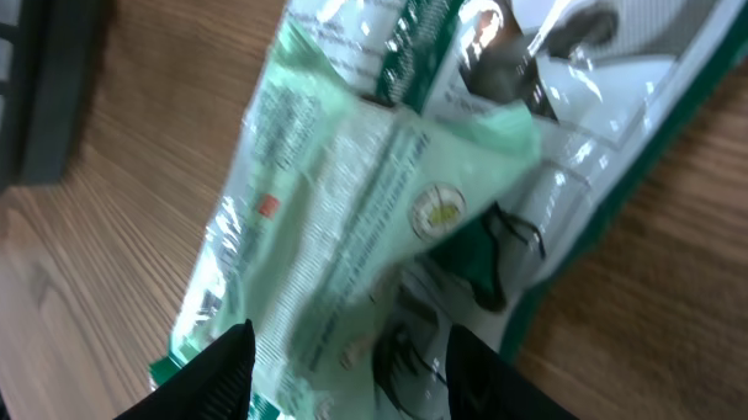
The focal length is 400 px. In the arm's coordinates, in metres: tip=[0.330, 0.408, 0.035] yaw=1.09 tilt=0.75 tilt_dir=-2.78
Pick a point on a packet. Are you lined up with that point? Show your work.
Packet: at (357, 181)
Spot straight below the gripper: (349, 344)
Offset right in the picture ≈ 0.010 m
Offset up in the picture ≈ 0.037 m
Picture right, in the arm's axes = (cos(yaw), sin(yaw)) = (cos(1.09), sin(1.09)) = (0.462, 0.887)
Picture up, in the arm's axes = (-sin(yaw), cos(yaw)) = (-0.887, 0.462)
Move = offset right * picture right + offset up * picture up = 0.010 * (0.462, 0.887) + 0.037 * (-0.887, 0.462) = (-0.028, 0.026) m
New position = tip + move = (0.330, 0.408) + (-0.028, 0.026) = (0.302, 0.434) m
Distance to move = sqrt((-0.028)^2 + 0.026^2) = 0.038 m
Lined up (within 0.02 m)? 0.038 >= 0.02, so no
